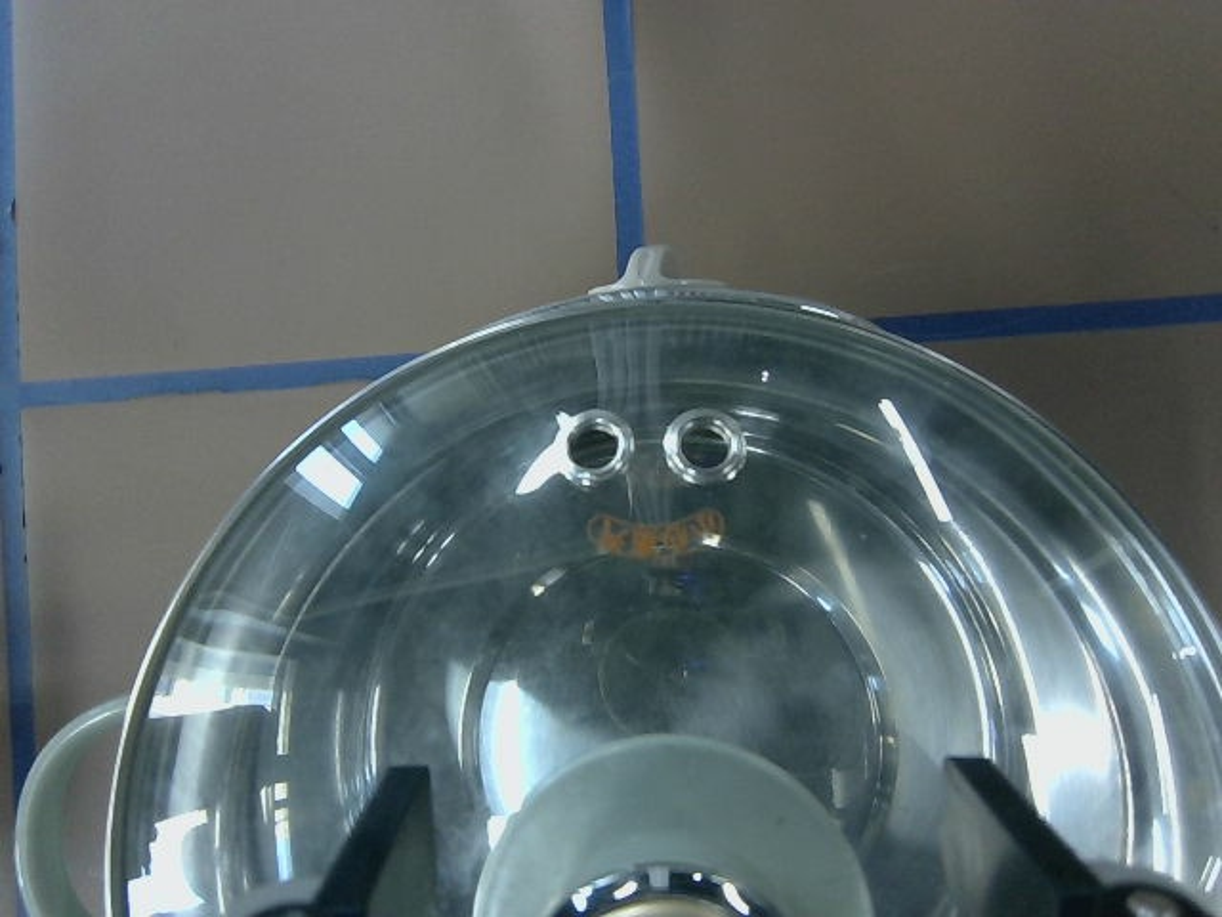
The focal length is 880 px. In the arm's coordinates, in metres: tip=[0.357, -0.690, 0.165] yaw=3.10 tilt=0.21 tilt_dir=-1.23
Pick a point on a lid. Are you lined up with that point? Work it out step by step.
Lid: pixel (707, 421)
Where the gripper would land: (682, 784)
Error right in the picture ≈ 0.007 m
Error up in the picture ≈ 0.070 m
Picture right, in the arm's axes = (cos(yaw), sin(yaw)) = (cos(3.10), sin(3.10)) = (-0.999, 0.042)
Picture up, in the arm's axes = (-sin(yaw), cos(yaw)) = (-0.042, -0.999)
Move = error right × picture right + error up × picture up = 0.007 × (-0.999, 0.042) + 0.070 × (-0.042, -0.999) = (-0.010, -0.070) m
New position = tip + move = (0.357, -0.690) + (-0.010, -0.070) = (0.347, -0.760) m
Distance to move = √((-0.010)² + (-0.070)²) = 0.071 m
Lined up (within 0.02 m)? 0.071 ≥ 0.02, so no
